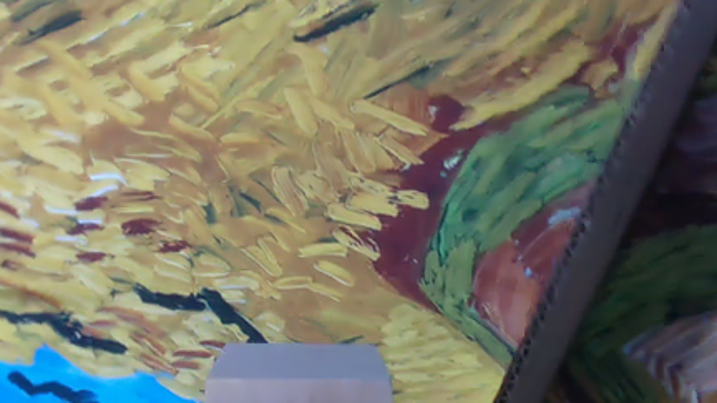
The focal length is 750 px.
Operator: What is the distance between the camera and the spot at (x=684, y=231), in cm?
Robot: 56.0
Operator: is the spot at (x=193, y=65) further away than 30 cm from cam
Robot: Yes.
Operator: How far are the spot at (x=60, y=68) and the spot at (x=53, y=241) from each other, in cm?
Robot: 12.4
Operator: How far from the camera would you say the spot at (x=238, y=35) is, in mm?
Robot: 530
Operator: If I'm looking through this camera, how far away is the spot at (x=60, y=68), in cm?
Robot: 52.4
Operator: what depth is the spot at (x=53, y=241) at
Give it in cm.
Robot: 53.5
